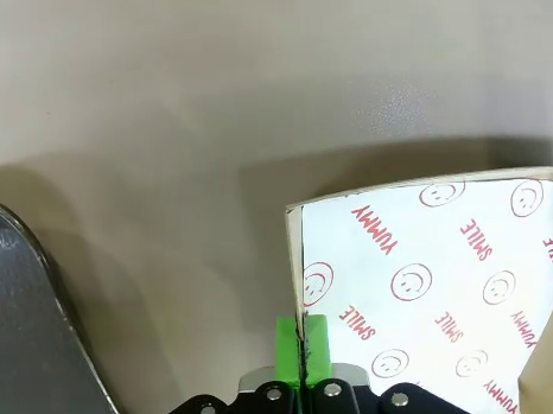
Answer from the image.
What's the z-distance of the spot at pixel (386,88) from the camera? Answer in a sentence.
It's 6 in away.
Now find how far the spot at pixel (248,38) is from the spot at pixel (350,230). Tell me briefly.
3 in or so.
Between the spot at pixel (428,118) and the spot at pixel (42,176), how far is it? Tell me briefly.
About 6 in.
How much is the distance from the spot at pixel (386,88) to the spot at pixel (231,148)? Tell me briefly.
About 2 in apart.
